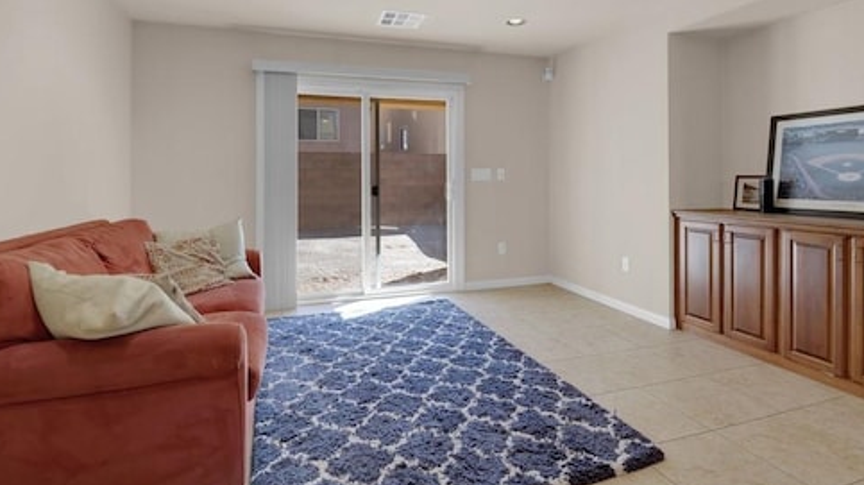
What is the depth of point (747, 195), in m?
3.43
